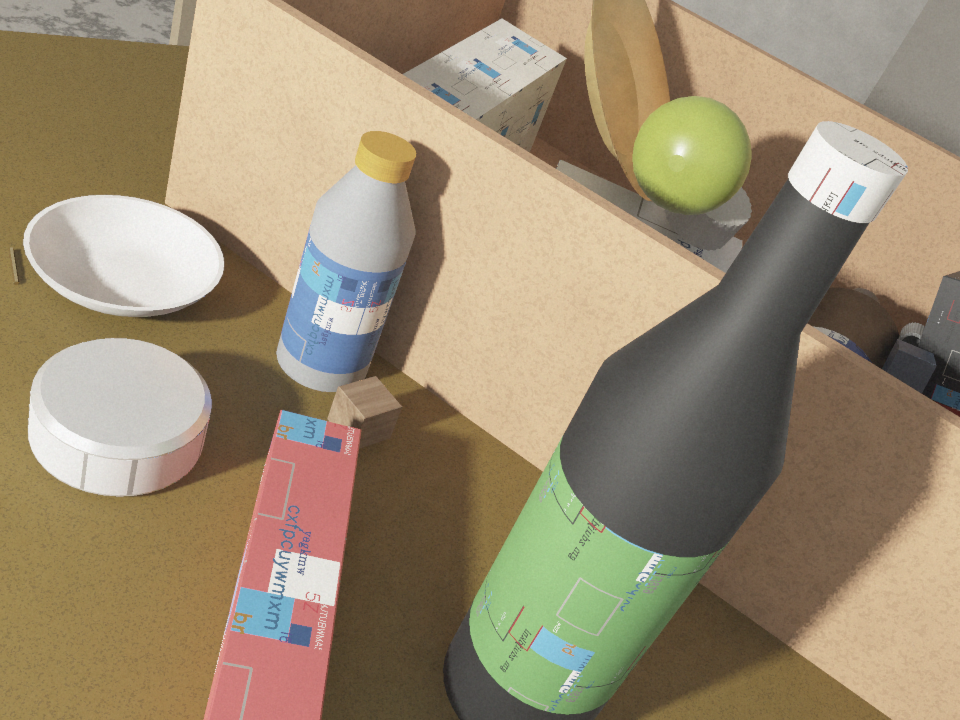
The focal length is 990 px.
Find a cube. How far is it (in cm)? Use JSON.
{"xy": [366, 410], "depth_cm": 54.7}
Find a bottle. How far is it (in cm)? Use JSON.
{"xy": [350, 268], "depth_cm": 53.2}
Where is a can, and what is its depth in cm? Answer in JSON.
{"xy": [118, 416], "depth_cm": 47.5}
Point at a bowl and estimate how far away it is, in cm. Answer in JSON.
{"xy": [123, 255], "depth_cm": 61.4}
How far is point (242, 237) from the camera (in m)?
0.651
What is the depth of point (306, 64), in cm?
56.7
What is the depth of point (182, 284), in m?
0.610
